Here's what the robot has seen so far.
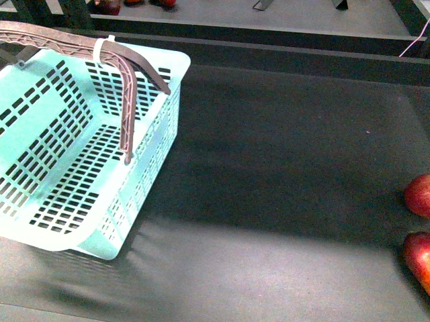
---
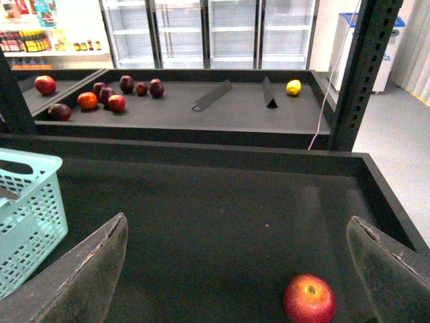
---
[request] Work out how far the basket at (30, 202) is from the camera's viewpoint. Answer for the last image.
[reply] About 470 mm
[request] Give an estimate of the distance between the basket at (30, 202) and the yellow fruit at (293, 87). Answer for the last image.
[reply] About 1190 mm
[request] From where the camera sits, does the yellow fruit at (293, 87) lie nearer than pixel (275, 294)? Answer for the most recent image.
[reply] Nope
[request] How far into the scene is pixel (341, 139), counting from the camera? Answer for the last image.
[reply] About 763 mm
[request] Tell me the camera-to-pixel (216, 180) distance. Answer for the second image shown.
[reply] About 778 mm
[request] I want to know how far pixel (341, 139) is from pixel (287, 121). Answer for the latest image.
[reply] About 351 mm
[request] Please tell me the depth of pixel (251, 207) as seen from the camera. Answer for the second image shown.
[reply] About 683 mm
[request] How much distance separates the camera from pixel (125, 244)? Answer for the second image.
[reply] About 101 mm
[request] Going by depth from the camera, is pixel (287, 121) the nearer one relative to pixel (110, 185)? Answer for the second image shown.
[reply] Nope
